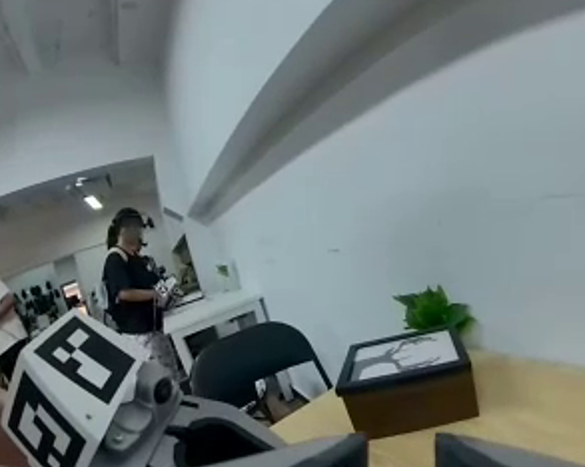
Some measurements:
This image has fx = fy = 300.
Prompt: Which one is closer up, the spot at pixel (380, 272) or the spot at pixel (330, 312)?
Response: The spot at pixel (380, 272)

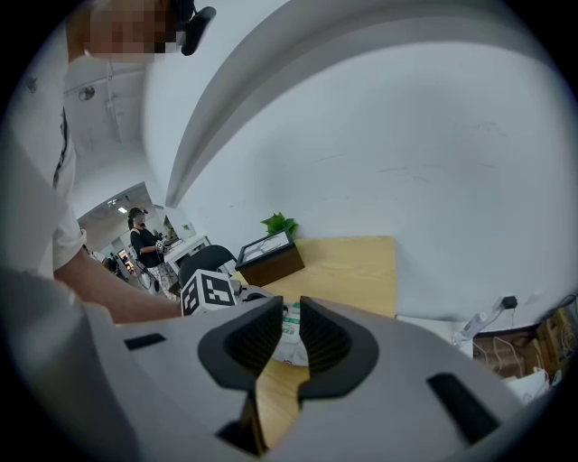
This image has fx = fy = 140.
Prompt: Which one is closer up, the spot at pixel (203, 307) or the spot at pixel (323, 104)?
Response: The spot at pixel (203, 307)

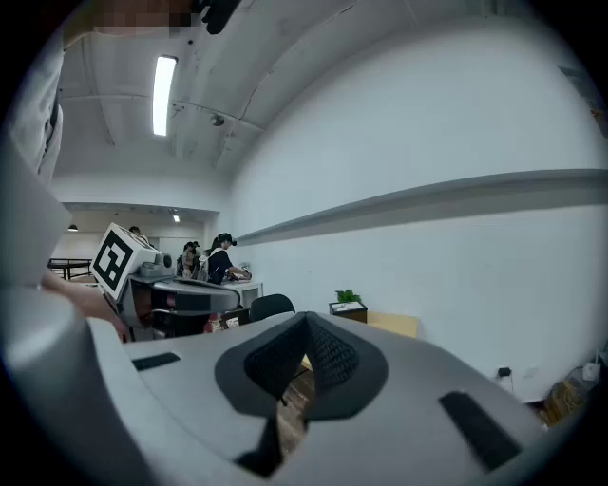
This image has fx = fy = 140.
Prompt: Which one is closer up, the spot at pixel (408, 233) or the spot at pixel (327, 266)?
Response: The spot at pixel (408, 233)

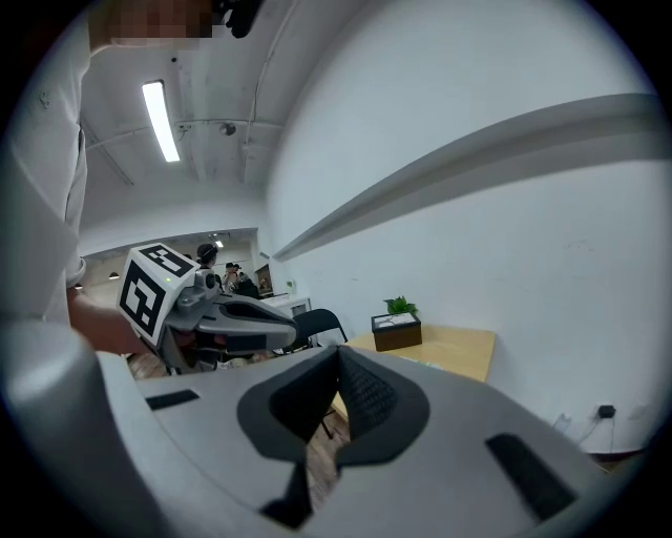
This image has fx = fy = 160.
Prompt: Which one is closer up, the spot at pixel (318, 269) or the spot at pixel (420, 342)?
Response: The spot at pixel (420, 342)

